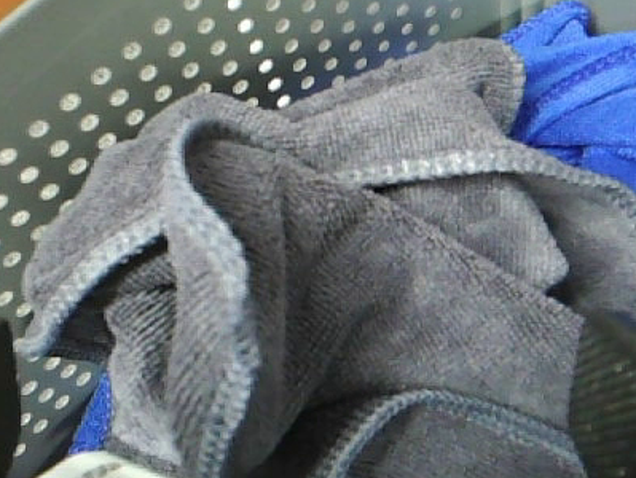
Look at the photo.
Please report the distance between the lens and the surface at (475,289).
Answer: About 16.4 centimeters
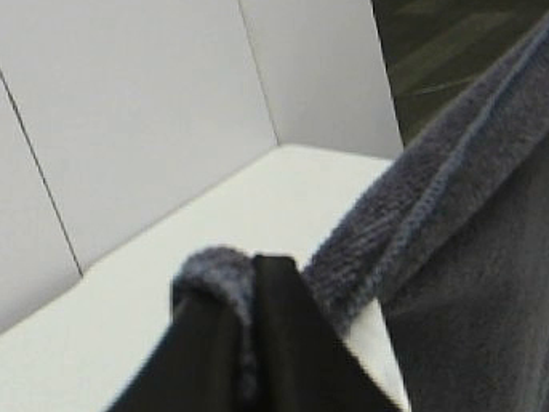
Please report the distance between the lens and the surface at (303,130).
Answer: About 140.2 centimeters
